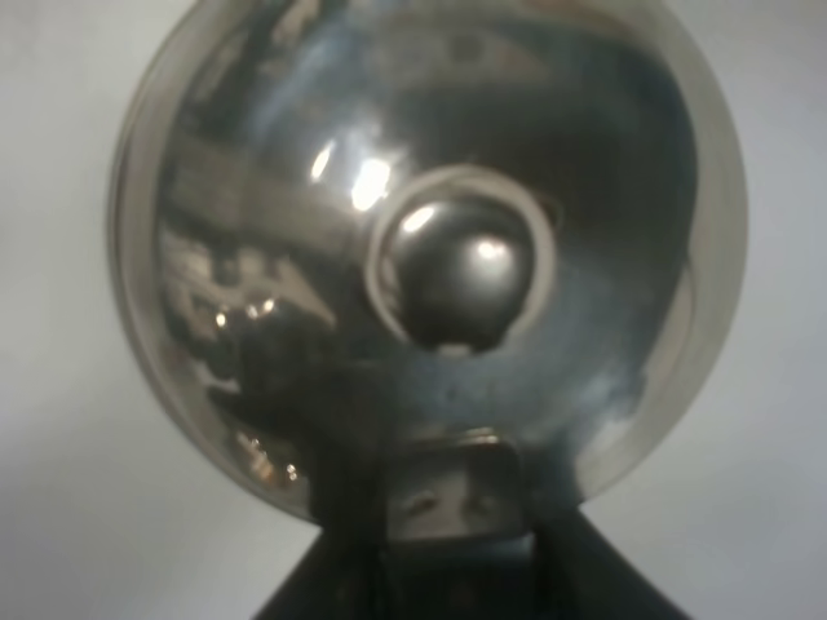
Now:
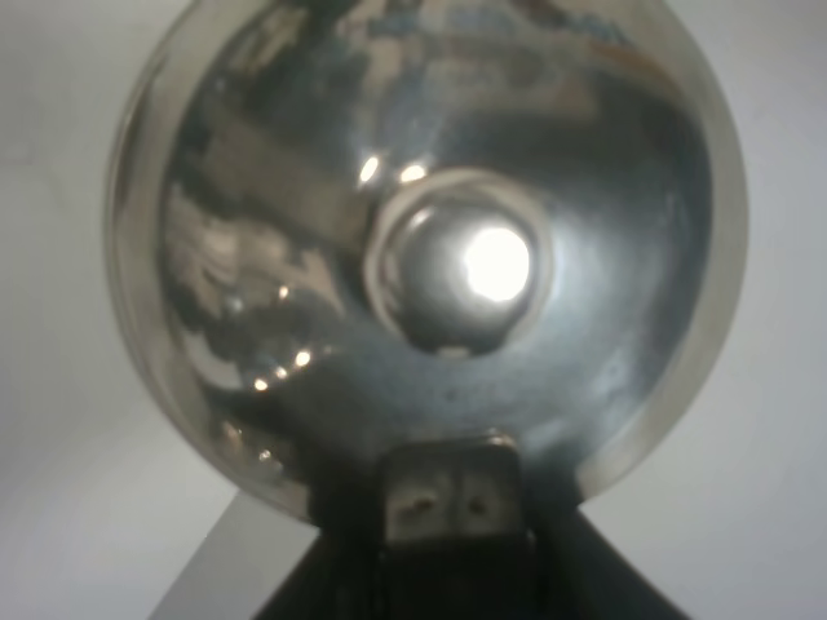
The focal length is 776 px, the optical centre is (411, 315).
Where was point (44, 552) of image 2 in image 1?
[215, 600]
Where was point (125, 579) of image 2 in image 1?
out of view
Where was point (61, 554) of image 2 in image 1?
[231, 602]
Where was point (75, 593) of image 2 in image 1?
out of view
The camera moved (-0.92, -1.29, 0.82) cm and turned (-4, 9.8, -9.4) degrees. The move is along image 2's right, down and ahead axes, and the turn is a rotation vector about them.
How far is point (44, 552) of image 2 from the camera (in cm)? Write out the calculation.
Match in image 1: (215, 600)
Lens distortion: small
Without the rotation = (215, 600) rotated by (4, -9.8, 9.4) degrees = (30, 508)
Parallax in y = 508 − 552 = -44 px
Pixels from centre = 508 − 315 = 193 px
Depth = (focal length × move down − pixels from centre × move ahead) / parallax = (776 × (-1.29) − 193 × 0.82) / (-44) = (-1001.04 − 158.26) / (-44) = -1159.3 / (-44) = 26.3 cm
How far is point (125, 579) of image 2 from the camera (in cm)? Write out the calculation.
Match in image 1: out of view, so can't triangulate
Depth ≈ 31.6 cm
